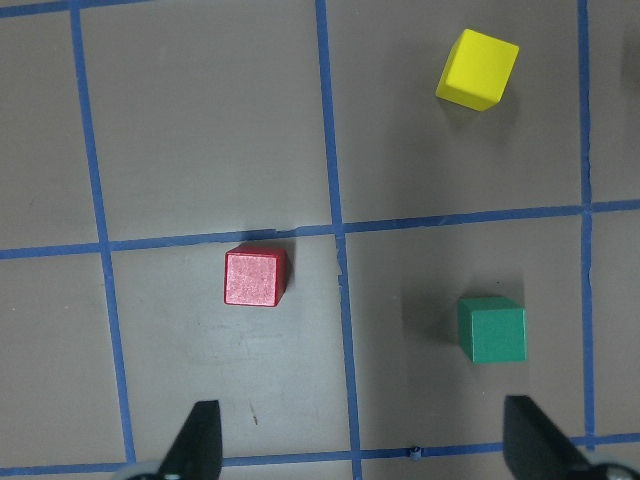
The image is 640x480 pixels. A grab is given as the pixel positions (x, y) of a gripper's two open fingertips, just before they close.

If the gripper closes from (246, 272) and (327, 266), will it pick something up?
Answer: No

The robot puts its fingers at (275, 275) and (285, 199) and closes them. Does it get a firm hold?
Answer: No

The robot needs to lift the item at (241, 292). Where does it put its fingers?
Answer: [[220, 273], [293, 275]]

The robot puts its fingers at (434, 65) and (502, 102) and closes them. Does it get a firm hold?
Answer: Yes

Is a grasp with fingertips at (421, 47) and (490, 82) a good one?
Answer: No

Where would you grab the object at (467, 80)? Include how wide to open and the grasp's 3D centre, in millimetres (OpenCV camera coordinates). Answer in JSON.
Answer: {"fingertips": [[435, 61], [509, 88]], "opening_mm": 72, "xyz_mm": [136, -152, 423]}

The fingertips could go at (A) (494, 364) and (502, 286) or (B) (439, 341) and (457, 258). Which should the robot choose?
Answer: A

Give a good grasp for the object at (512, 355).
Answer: [[441, 330], [534, 326]]

